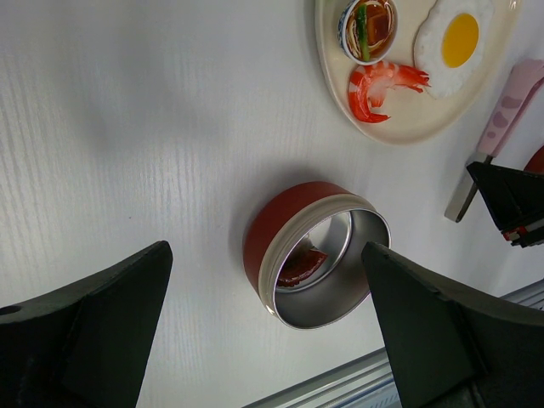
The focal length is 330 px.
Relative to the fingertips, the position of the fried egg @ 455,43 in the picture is higher.
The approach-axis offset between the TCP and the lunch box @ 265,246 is 4.8 cm.
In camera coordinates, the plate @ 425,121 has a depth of 30.0 cm.
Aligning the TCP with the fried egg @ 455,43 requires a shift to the right.
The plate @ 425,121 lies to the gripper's right.
